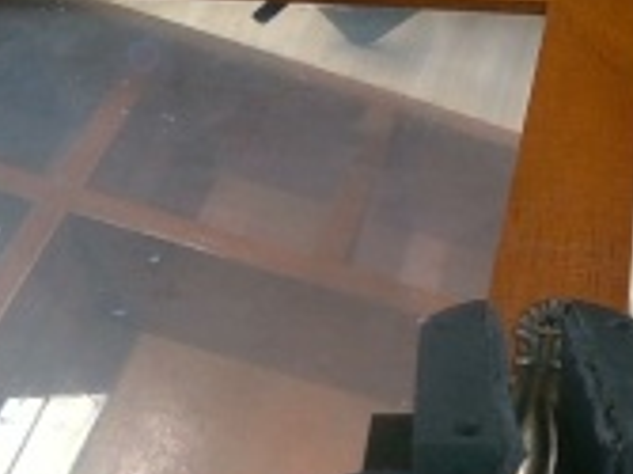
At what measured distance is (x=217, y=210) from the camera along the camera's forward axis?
0.20 m

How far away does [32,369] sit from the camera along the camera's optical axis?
179mm

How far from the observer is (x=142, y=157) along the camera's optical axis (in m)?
0.21

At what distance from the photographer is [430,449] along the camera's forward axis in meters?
0.08

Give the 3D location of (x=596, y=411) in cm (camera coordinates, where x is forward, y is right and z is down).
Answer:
(7.9, 2.8, 1.8)

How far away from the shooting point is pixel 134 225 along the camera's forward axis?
20.0cm

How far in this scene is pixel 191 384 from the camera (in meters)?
0.17

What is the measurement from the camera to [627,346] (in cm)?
9.1

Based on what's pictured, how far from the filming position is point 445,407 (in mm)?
82

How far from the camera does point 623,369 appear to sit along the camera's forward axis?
0.279ft
